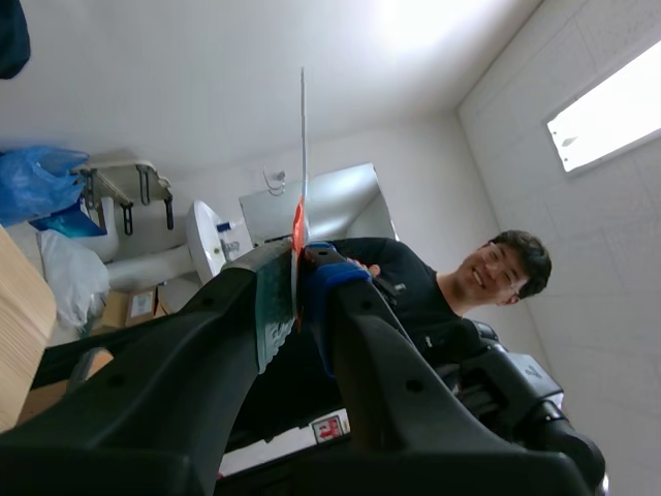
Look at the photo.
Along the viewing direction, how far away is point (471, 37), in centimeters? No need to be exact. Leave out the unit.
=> 199
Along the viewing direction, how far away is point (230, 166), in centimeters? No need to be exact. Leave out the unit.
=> 275
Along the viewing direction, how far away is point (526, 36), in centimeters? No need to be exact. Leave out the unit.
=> 198
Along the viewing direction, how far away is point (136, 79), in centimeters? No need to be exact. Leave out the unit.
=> 159
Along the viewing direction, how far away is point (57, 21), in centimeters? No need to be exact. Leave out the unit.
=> 123
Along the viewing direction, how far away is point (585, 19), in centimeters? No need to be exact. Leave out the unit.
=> 163
